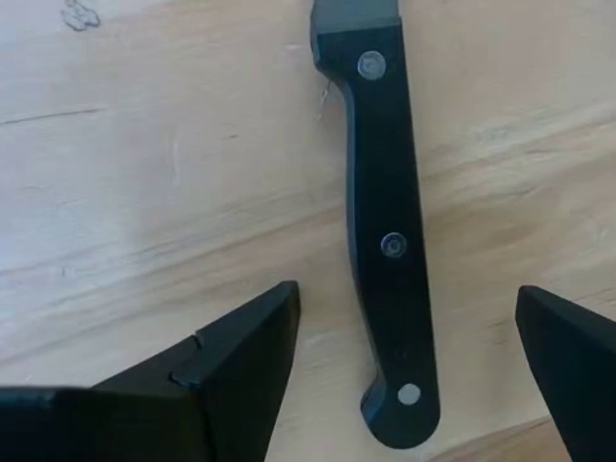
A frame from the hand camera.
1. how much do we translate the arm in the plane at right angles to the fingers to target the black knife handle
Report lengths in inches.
0.2 inches to the left, 1.0 inches up
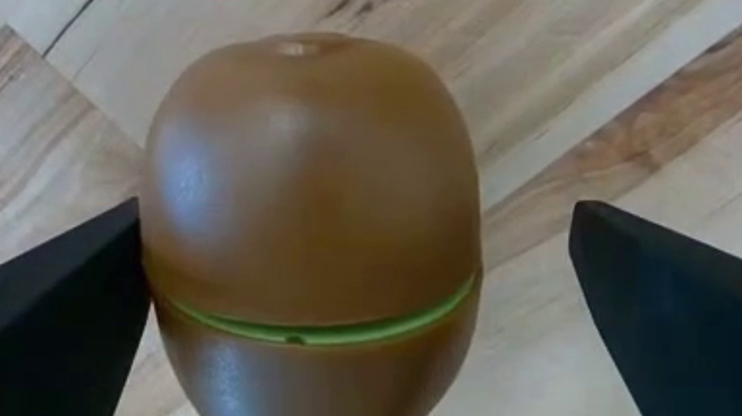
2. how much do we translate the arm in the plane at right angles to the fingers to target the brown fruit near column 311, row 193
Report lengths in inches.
0.4 inches to the left, 0.7 inches up
